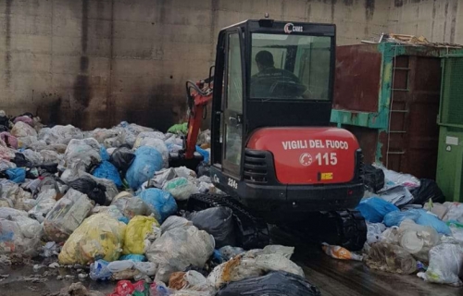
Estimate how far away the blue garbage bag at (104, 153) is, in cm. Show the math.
Endpoints: (102, 145), (106, 160)
Physical size ≈ 25.3 cm
Apparent size = √((106 − 102)² + (160 − 145)²) = 16 px
Focal length ≈ 590 px
Depth = focal length × physical size ÷ apparent size = 590 × 25.3 ÷ 16 = 932.9 cm
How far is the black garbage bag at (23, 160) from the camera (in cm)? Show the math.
Endpoints: (15, 152), (30, 167)
Physical size ≈ 33.5 cm
Apparent size = √((30 − 15)² + (167 − 152)²) = 21 px
Depth = focal length × physical size ÷ apparent size = 590 × 33.5 ÷ 21 = 941.2 cm
